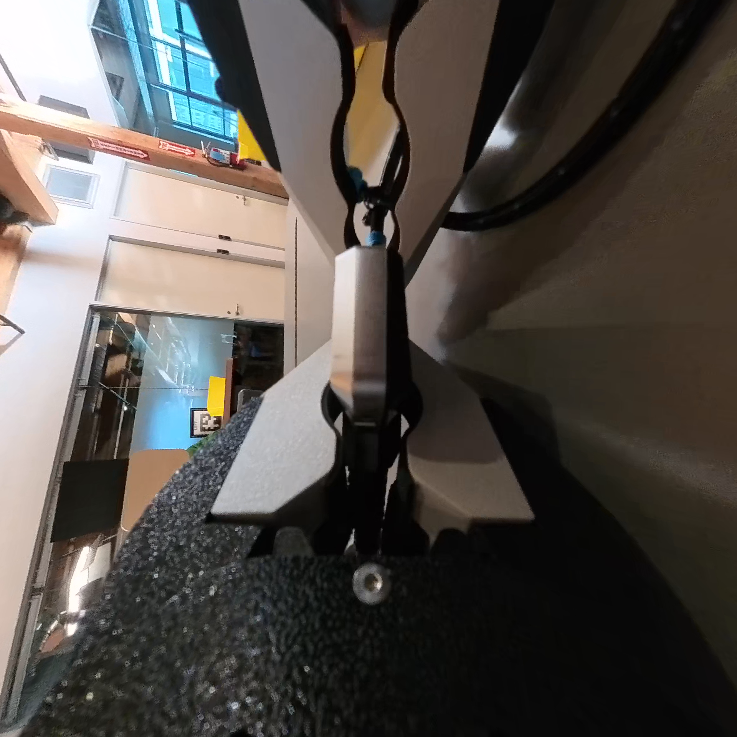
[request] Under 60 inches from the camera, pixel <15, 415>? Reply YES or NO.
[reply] NO
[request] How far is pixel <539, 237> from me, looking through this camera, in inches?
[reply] roughly 3.9 inches
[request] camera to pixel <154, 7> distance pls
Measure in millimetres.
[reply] roughly 3948 millimetres
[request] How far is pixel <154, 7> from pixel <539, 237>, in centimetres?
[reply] roughly 659.4 centimetres
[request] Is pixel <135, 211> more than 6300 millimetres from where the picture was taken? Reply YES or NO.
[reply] NO
